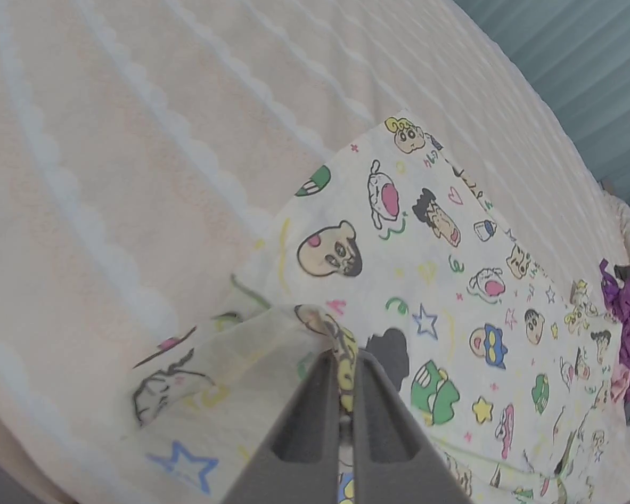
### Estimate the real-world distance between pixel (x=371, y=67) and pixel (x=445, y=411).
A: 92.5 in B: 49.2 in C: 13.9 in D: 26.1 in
C: 13.9 in

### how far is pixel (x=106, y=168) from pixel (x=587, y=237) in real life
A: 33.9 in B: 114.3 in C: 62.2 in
A: 33.9 in

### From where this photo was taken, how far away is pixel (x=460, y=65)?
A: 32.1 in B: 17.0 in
B: 17.0 in

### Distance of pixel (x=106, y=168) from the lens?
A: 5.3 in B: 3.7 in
A: 5.3 in

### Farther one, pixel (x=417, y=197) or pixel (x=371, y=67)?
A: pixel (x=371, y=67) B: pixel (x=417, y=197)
A: pixel (x=371, y=67)

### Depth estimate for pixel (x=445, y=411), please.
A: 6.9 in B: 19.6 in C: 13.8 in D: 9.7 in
A: 6.9 in

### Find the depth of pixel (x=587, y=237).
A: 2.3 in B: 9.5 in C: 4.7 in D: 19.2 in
D: 19.2 in

